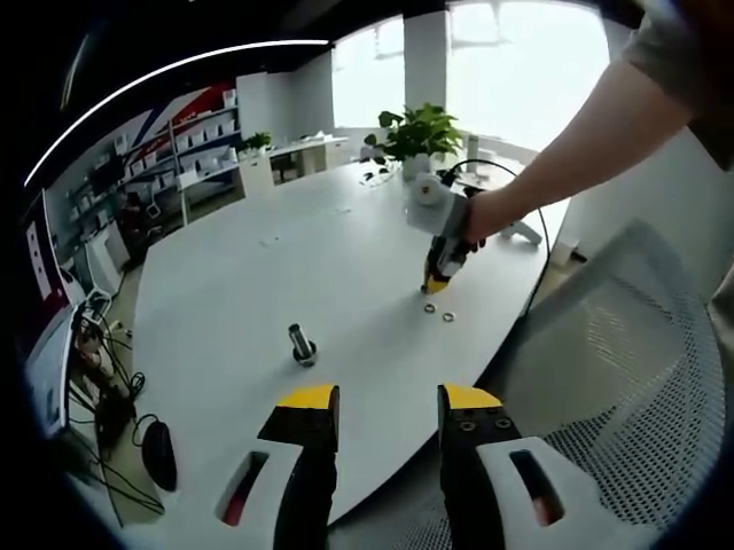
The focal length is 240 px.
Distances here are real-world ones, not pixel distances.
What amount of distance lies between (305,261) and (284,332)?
8.12 inches

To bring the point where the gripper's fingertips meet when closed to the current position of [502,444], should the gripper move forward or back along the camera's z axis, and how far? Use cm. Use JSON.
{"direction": "back", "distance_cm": 6.7}

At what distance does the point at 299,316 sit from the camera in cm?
39.7

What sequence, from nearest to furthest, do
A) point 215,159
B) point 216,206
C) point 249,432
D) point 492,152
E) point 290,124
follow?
point 249,432 → point 492,152 → point 215,159 → point 216,206 → point 290,124

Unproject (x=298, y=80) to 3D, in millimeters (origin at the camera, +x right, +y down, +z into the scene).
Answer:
(-1933, -4511, 3905)

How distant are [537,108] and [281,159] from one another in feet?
12.46

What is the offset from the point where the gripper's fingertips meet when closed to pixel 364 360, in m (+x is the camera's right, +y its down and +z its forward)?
(-0.025, 0.065, 0.205)

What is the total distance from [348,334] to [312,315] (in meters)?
0.08

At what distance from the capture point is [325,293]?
443 millimetres

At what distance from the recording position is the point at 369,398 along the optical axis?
0.28 metres

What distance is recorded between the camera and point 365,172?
45.81 inches

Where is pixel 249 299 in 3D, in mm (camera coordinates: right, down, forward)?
(-269, 42, 434)

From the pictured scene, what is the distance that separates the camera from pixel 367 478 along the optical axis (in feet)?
0.65

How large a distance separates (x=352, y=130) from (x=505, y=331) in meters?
4.38

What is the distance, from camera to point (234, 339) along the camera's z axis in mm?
354

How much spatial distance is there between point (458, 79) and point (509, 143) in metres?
0.99

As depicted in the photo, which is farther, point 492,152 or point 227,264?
point 492,152

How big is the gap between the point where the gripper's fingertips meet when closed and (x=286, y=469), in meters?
0.08

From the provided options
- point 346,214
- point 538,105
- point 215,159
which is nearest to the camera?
point 346,214

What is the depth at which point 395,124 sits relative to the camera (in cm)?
98.8

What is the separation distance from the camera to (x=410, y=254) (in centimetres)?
53.7

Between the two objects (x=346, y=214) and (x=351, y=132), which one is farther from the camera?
(x=351, y=132)

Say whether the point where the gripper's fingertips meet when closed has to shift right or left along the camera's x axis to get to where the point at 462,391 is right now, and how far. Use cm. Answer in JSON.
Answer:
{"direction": "right", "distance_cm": 3.8}

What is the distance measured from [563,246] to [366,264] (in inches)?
86.77

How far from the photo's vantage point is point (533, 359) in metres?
0.28

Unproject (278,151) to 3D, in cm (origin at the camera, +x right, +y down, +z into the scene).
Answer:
(-137.7, -165.9, 264.7)

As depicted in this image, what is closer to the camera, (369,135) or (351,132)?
(369,135)
